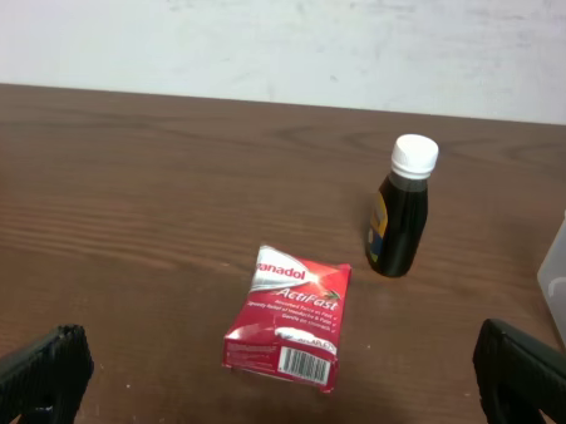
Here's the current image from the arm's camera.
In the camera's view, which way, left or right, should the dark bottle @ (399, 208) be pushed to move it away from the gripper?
Right.

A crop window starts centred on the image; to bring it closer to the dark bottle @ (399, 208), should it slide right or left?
Right.

